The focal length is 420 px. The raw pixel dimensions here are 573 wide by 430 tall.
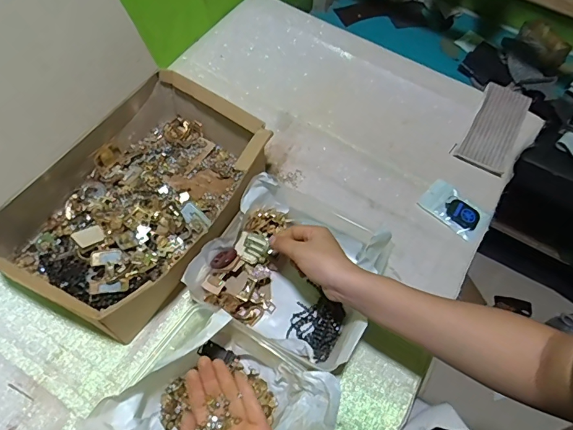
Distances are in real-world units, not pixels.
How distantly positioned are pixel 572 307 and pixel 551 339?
3.786 feet

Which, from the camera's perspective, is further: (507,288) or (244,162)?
(507,288)

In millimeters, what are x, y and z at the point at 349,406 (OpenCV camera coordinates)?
(76, 232, 503)

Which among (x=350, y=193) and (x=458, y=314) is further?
(x=350, y=193)

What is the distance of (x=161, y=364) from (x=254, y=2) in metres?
0.731

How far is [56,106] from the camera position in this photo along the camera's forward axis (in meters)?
0.512

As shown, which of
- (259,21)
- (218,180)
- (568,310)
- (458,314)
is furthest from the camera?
(568,310)

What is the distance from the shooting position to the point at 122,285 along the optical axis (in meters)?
0.491

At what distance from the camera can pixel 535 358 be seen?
1.183 feet

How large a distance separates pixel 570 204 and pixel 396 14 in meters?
0.615

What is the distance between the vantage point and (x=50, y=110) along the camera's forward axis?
0.508 metres

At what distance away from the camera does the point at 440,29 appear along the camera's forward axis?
1.096 meters

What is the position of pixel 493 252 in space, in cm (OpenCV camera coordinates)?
(66.7, 12.1, 133.8)

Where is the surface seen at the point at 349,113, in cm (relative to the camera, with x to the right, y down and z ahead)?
(11.0, -17.7, 72.2)

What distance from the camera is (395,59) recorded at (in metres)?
0.772

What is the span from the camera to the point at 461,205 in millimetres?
636

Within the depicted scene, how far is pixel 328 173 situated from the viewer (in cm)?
66.2

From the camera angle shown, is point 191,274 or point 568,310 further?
point 568,310

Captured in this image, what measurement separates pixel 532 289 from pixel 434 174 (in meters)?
0.891

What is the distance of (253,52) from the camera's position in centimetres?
77.9

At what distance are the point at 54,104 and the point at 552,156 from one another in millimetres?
887

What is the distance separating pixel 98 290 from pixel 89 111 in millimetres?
236

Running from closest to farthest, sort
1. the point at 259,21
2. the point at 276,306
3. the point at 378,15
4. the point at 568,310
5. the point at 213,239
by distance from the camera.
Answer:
the point at 213,239 < the point at 276,306 < the point at 259,21 < the point at 378,15 < the point at 568,310
